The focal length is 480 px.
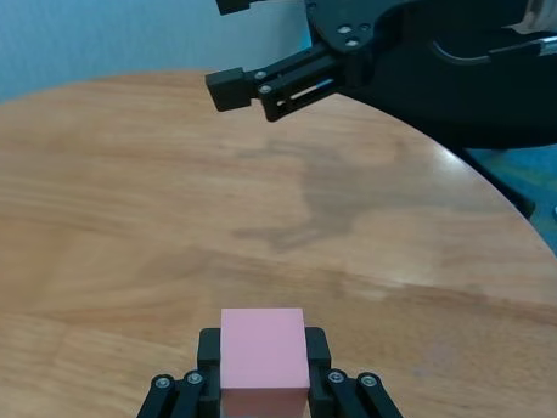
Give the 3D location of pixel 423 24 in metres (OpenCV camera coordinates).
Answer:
(0.067, -0.086, 0.230)

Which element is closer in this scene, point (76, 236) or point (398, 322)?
point (398, 322)

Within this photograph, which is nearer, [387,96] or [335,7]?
[335,7]

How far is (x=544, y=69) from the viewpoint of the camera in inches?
43.51

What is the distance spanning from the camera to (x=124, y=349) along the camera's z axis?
279 millimetres

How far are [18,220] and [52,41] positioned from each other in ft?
0.959

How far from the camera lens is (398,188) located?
376 millimetres

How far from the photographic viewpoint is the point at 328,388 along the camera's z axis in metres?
0.150

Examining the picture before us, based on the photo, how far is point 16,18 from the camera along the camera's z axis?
0.491m

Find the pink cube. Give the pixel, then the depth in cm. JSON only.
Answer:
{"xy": [265, 360], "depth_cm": 15.9}

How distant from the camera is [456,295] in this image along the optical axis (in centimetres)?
30.9

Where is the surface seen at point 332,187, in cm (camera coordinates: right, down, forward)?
(4.1, -1.6, 37.7)

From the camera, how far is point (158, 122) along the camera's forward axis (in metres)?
0.437

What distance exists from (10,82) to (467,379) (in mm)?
525

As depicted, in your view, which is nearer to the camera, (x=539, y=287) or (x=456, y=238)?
(x=539, y=287)

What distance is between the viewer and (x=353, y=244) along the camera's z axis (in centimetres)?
33.7

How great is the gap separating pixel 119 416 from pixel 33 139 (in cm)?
28.3

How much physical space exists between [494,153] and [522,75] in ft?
1.781
